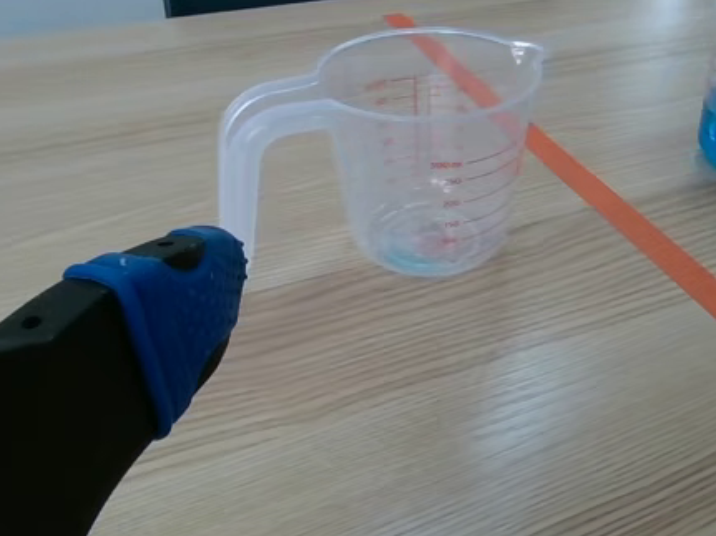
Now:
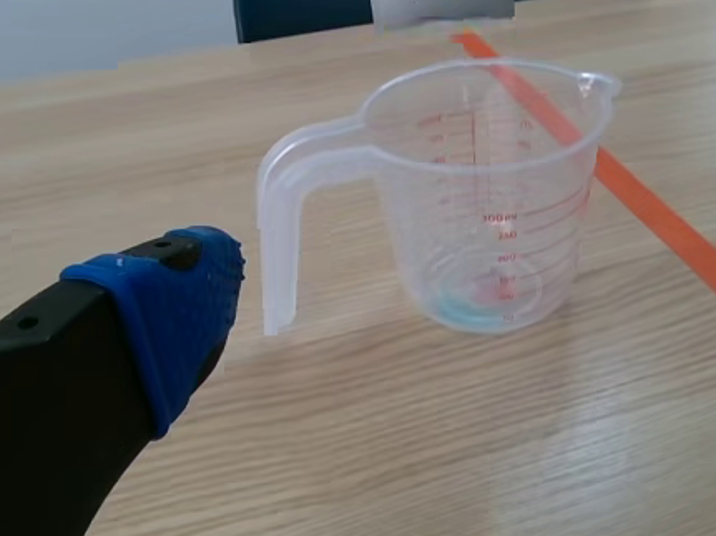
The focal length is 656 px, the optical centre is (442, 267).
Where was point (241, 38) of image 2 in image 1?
[169, 13]
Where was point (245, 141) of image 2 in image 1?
[184, 110]
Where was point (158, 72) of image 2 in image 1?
[86, 42]
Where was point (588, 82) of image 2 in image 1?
[521, 49]
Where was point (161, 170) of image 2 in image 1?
[101, 136]
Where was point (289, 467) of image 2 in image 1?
[256, 395]
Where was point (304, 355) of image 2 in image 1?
[262, 301]
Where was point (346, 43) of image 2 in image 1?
[279, 20]
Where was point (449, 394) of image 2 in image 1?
[400, 330]
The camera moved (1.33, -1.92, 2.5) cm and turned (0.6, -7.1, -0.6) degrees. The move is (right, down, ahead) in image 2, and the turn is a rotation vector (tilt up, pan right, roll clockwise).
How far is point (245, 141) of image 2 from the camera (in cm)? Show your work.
In image 1: (184, 110)
Lens distortion: small
Without the rotation = (184, 110) rotated by (-0.6, 7.1, 0.6) degrees = (276, 121)
Parallax in x = 276 - 245 = 31 px
Pixels from centre = 276 - 442 = -166 px
Depth = (focal length × move right - pixels from centre × move ahead) / parallax = (656 × 1.33 - (-166) × 2.5) / 31 = (872.48 - (-415)) / 31 = 1287.48 / 31 = 41.5 cm
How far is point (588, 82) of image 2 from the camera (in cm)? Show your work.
In image 1: (521, 49)
Lens distortion: small
Without the rotation = (521, 49) rotated by (-0.6, 7.1, 0.6) degrees = (607, 53)
Parallax in y = 53 - 82 = -29 px
Pixels from centre = 53 - 267 = -214 px
Depth = (focal length × move down - pixels from centre × move ahead) / parallax = (656 × (-1.92) - (-214) × 2.5) / (-29) = (-1259.52 - (-535)) / (-29) = -724.52 / (-29) = 25.0 cm
